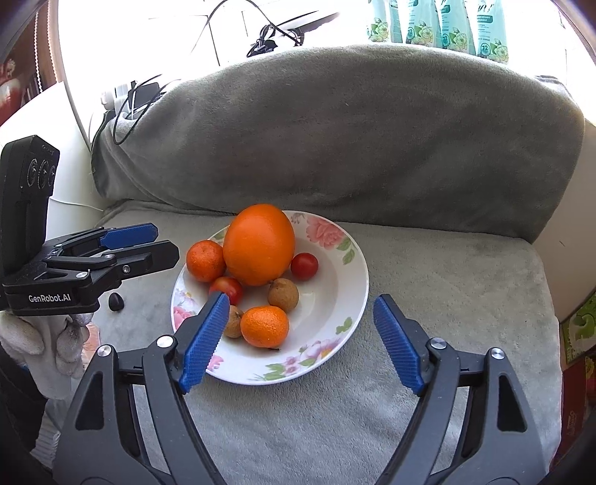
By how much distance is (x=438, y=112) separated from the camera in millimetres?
146

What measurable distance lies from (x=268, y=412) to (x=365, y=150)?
23.8 cm

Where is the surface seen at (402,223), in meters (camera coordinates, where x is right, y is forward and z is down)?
(0.119, 0.246, -0.014)

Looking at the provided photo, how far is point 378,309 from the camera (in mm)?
104

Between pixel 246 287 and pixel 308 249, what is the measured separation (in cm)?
7.2

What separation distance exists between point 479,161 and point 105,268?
0.30 metres

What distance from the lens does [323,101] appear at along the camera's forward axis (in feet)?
0.58

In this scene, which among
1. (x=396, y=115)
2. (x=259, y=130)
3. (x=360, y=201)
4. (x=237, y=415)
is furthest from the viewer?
(x=360, y=201)

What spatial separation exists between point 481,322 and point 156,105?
410mm

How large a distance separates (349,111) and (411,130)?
5.7 centimetres

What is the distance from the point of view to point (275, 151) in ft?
0.75

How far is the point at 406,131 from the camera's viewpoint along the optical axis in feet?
0.56

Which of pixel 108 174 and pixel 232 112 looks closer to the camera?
pixel 232 112

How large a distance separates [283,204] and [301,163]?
6.7 cm

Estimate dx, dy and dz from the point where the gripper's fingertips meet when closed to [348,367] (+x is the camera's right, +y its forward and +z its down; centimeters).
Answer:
(3.6, 2.4, 6.5)

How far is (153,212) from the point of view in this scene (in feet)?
1.25

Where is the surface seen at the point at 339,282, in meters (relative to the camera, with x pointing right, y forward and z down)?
(0.034, 0.191, 0.040)

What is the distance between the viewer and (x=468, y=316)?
153 mm

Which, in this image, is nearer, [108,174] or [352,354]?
[352,354]

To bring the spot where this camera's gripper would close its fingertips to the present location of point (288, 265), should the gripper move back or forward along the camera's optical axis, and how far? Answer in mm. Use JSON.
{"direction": "forward", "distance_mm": 77}

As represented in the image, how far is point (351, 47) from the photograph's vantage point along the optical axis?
0.14 m

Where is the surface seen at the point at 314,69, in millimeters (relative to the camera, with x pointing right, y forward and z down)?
(13, 158, -140)

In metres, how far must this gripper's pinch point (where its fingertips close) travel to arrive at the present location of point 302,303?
0.07

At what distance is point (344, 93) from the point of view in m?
0.17

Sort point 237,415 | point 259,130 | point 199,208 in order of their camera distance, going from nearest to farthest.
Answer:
point 237,415 < point 259,130 < point 199,208

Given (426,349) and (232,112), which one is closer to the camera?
(426,349)

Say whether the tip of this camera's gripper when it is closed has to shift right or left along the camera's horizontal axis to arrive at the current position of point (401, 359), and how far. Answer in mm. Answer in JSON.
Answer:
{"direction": "right", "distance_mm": 38}
